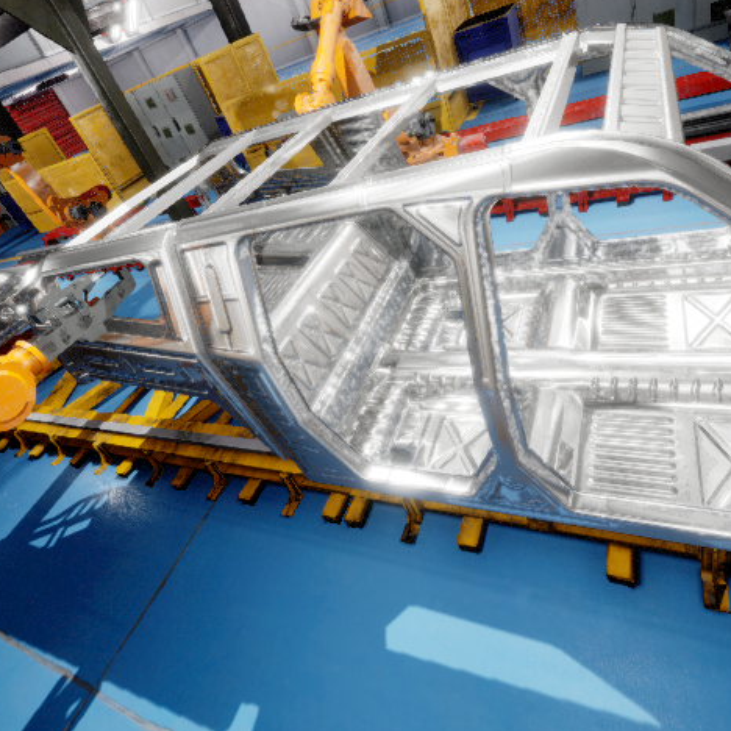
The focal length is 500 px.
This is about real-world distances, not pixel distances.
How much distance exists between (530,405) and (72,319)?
215cm

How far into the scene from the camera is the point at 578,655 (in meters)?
2.11

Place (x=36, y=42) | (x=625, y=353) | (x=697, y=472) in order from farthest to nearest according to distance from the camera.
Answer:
(x=36, y=42) → (x=625, y=353) → (x=697, y=472)

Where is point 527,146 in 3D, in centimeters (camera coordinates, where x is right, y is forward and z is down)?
(44, 133, -60)

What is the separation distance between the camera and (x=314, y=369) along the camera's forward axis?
283 centimetres

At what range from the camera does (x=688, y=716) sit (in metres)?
1.88

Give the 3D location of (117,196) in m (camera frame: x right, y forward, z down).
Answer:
(-5.76, 11.10, -3.95)

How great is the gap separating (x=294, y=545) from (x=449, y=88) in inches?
101

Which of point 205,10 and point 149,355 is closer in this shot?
point 149,355

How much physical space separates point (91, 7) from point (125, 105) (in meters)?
0.90

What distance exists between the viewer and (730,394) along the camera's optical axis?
7.29ft

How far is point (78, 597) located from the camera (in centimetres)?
321

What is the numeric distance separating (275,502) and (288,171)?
2.21 metres

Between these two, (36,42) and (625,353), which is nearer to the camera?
(625,353)

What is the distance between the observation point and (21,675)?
9.65 feet

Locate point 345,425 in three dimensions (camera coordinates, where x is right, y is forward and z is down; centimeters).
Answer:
(-11, 283, 32)

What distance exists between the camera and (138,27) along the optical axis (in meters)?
19.7

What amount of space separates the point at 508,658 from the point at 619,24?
2651 millimetres

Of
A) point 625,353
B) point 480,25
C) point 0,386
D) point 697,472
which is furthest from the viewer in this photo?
point 480,25

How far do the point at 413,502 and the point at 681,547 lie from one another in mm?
1168

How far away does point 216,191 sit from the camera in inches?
148

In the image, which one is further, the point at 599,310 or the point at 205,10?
the point at 205,10

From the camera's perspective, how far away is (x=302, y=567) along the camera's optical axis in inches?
111
